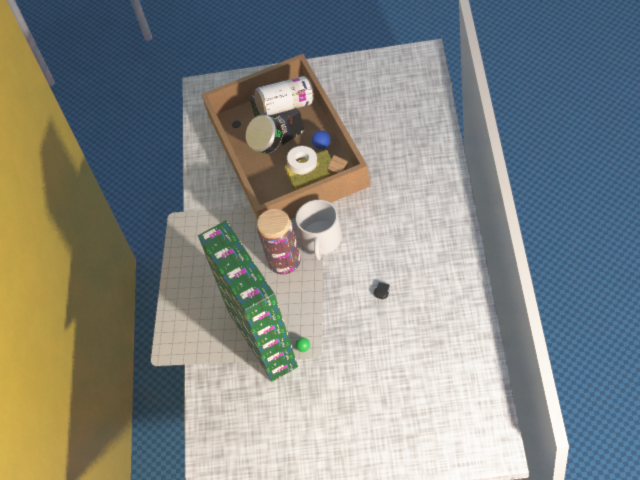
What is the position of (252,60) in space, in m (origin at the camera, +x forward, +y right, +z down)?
(3.728, -0.233, -0.621)

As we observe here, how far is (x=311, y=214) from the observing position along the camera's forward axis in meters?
2.33

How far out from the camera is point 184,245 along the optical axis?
7.800 ft

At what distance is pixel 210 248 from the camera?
2.01 metres

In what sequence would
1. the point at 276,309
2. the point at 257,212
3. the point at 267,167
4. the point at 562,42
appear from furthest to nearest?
1. the point at 562,42
2. the point at 267,167
3. the point at 257,212
4. the point at 276,309

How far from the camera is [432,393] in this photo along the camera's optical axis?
6.890 ft

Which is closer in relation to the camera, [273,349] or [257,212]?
[273,349]

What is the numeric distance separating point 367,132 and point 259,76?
0.953ft

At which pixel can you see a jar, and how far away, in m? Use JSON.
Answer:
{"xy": [278, 241], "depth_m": 2.192}

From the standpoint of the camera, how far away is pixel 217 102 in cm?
254.9

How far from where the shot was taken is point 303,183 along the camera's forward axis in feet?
7.81

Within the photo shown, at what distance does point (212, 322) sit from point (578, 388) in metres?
1.14

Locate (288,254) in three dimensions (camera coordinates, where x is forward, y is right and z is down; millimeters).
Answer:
(2241, -65, 30)

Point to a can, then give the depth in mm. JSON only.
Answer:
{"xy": [264, 134], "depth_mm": 2411}

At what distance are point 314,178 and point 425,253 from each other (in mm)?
304

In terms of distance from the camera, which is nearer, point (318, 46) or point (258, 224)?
point (258, 224)

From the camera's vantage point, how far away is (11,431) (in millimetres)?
2105

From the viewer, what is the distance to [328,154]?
2.42 meters

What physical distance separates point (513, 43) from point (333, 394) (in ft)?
6.15
